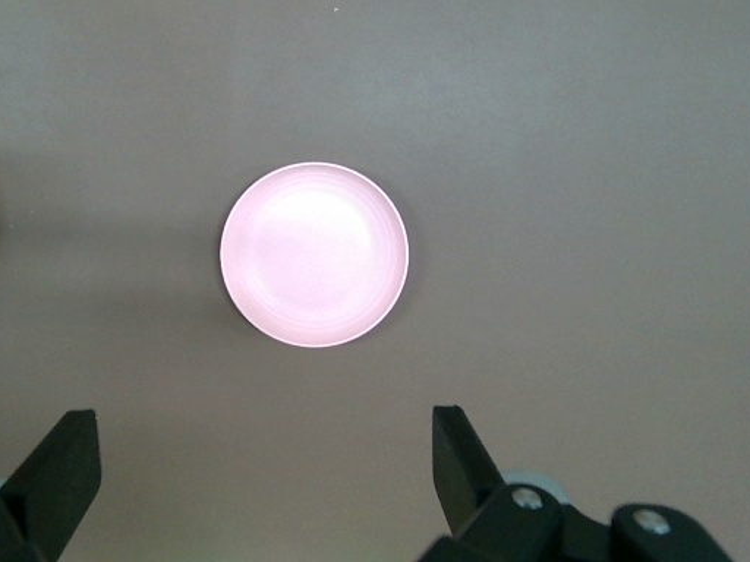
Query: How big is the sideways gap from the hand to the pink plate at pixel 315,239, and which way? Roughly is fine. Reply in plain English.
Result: The left/right gap between the gripper fingers and the pink plate at pixel 315,239 measures 3 cm right.
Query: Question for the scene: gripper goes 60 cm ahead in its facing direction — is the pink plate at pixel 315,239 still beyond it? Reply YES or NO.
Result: NO
